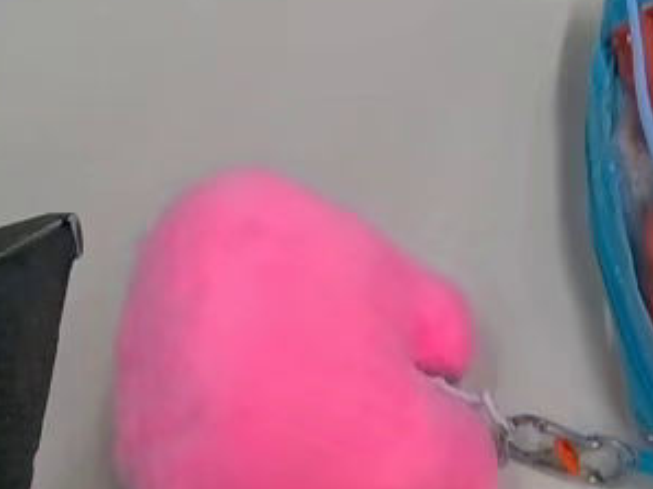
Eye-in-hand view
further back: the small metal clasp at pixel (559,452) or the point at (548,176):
the point at (548,176)
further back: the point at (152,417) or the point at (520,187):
the point at (520,187)
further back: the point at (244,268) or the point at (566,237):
the point at (566,237)
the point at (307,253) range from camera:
8 inches
